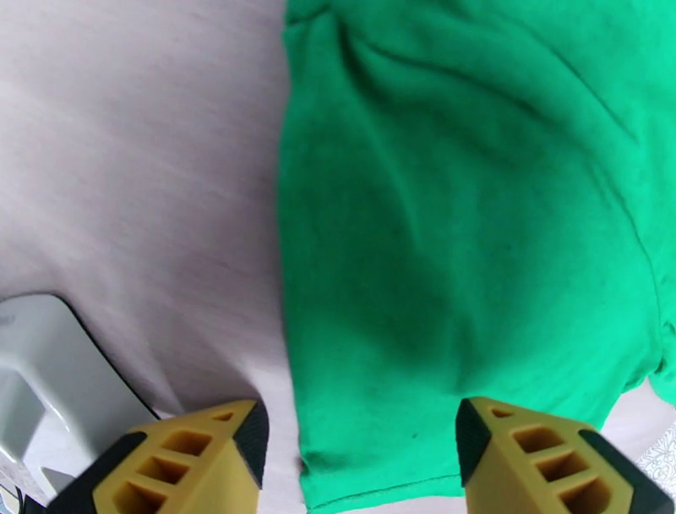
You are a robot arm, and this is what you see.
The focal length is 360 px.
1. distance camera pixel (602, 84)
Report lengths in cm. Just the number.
6.2
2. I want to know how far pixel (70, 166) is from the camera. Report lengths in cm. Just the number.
5.2
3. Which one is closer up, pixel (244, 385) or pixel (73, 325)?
pixel (73, 325)
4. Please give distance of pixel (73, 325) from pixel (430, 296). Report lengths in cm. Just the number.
8.7
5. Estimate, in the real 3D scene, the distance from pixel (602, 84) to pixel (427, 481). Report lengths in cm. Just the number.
15.5
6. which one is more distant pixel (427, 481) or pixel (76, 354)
pixel (427, 481)
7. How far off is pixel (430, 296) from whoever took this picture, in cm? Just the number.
8.0
